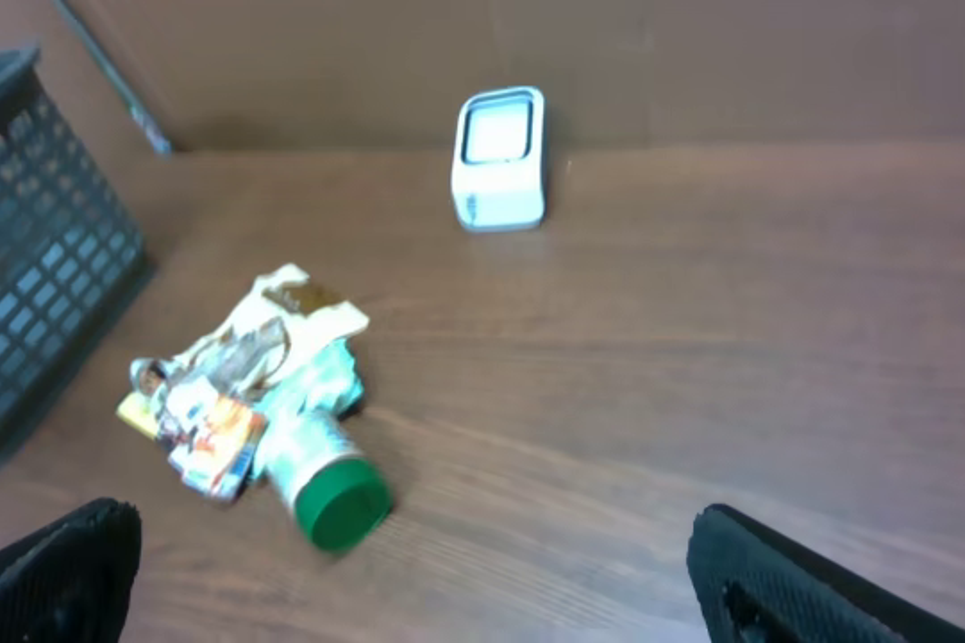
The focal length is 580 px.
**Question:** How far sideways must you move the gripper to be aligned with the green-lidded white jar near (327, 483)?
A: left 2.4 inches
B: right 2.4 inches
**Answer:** A

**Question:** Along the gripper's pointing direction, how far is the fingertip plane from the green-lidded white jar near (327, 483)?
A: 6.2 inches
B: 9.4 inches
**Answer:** B

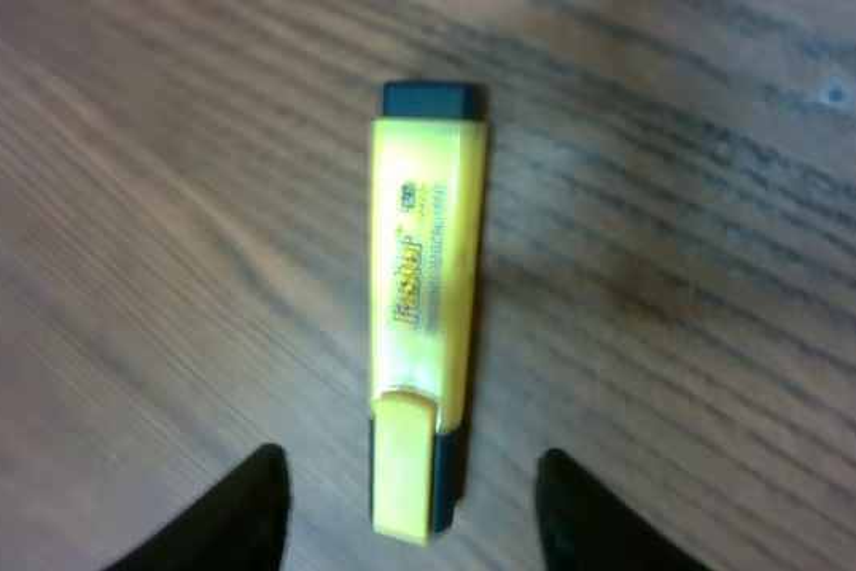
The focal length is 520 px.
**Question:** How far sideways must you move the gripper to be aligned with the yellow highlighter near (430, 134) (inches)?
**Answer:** Right 0.1 inches

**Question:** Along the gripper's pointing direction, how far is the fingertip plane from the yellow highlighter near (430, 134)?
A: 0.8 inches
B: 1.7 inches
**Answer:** B

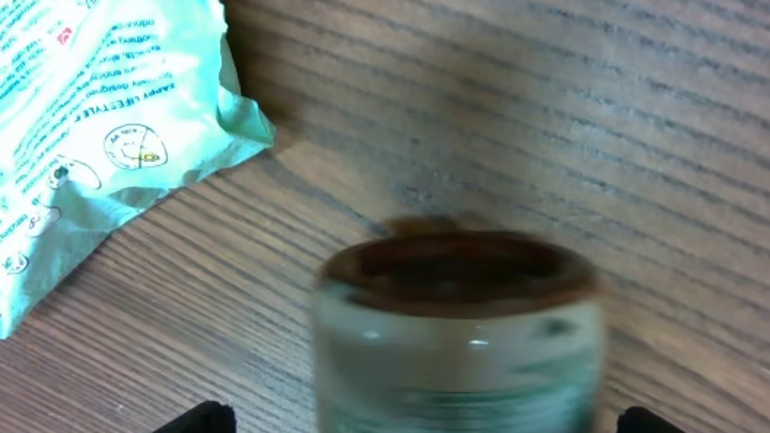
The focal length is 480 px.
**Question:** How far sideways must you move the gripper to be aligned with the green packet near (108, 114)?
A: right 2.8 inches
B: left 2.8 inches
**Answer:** B

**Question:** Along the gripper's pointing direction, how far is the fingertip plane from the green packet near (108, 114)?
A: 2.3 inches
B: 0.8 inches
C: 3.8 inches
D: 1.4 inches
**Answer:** D

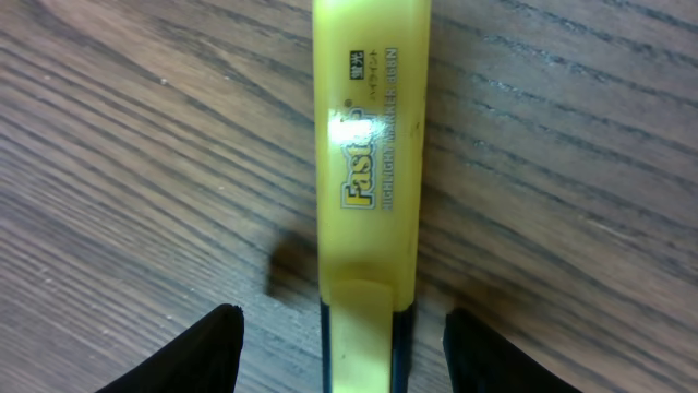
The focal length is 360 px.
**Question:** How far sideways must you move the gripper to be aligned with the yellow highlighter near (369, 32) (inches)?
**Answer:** Right 0.2 inches

